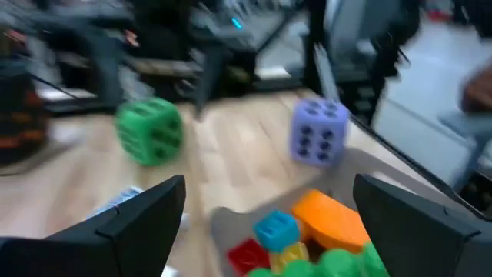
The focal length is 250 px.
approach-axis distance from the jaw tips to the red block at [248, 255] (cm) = 9.6
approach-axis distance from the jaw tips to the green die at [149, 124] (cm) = 24.6
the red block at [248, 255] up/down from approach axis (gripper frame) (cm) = 13.5 down
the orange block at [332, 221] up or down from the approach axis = down
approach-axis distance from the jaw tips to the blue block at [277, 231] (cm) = 9.0
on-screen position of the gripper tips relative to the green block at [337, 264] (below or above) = above
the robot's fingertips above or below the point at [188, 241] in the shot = above
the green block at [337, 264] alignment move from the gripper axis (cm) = 5.7 to the right, 9.6 down
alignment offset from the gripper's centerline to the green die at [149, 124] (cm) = 15.3 to the left, 4.4 down
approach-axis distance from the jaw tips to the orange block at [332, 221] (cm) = 10.1
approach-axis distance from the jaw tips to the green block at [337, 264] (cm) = 4.8
